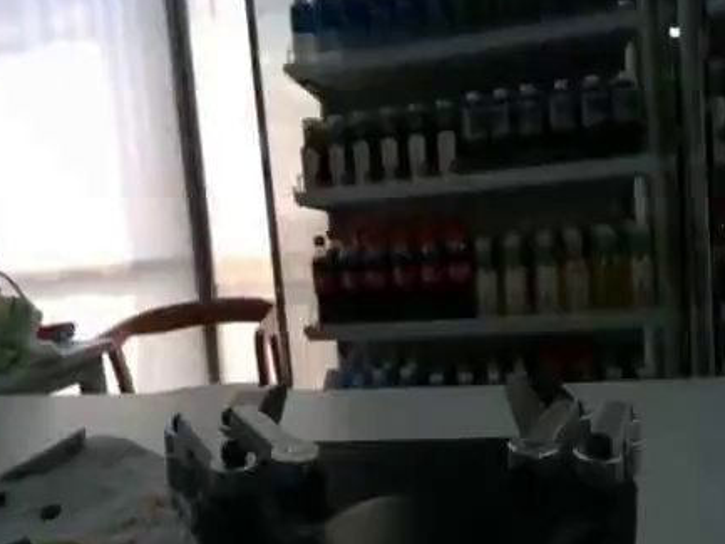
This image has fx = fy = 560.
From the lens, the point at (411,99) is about 1.636 m away.
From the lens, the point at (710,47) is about 1.267 m away.
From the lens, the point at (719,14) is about 1.160 m away.
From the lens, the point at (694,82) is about 1.121 m away.
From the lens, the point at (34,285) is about 2.473 m away.
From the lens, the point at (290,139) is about 2.046 m away.
